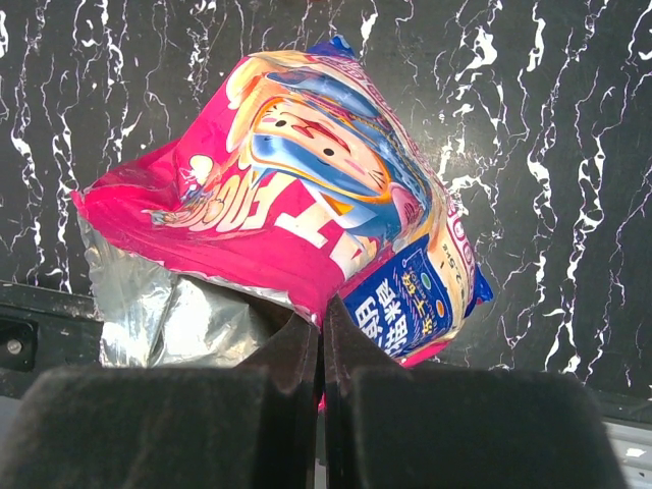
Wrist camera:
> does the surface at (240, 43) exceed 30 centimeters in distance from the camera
Yes.
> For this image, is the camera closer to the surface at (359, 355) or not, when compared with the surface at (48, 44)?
Yes.
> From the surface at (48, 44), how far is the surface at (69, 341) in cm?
36.6 centimeters.
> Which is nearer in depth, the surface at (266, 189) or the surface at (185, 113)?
The surface at (266, 189).
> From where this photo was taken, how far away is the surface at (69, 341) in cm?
51.8 centimeters.
